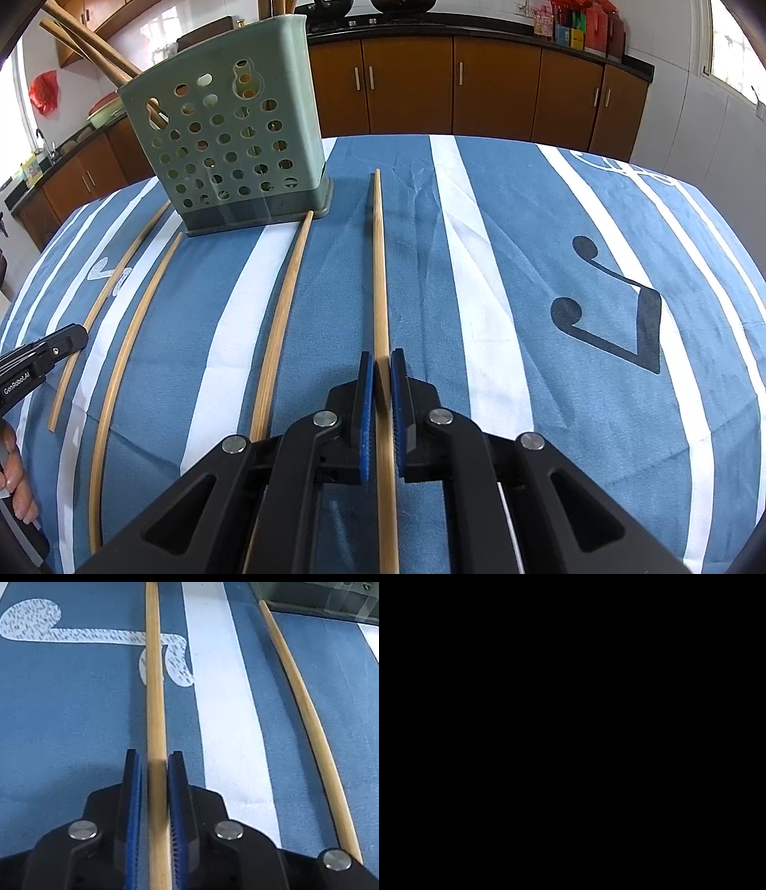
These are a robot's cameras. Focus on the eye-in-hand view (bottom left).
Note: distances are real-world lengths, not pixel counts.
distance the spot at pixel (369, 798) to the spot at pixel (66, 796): 134mm
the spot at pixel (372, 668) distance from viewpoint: 203mm
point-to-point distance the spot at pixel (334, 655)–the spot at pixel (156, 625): 110mm
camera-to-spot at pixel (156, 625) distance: 170mm
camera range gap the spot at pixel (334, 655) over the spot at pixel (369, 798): 47mm
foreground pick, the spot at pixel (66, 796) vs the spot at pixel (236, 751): The spot at pixel (66, 796)
